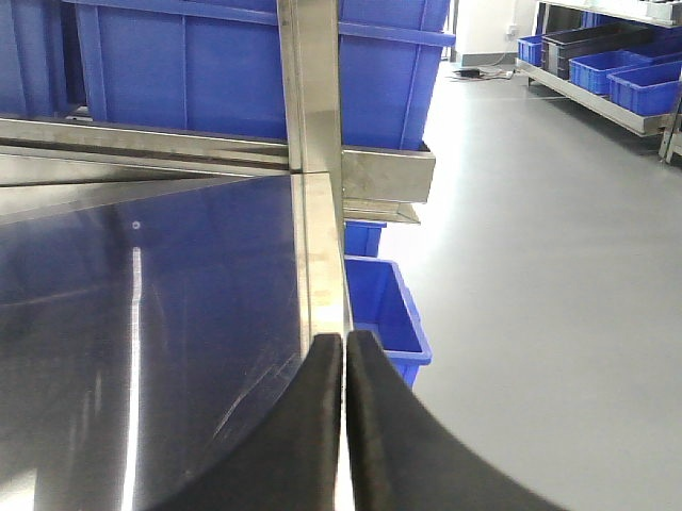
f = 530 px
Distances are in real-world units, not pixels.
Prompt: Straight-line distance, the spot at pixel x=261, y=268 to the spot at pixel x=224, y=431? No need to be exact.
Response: about 179 millimetres

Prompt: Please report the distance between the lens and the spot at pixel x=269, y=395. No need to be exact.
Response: about 320 millimetres

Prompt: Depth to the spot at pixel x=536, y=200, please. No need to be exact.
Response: about 2434 millimetres

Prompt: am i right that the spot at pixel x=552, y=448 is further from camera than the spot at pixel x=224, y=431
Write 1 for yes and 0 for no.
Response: 1

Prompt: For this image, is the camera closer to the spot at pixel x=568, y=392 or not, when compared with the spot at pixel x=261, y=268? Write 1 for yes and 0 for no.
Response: 0

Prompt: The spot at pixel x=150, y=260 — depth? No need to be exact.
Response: about 468 millimetres

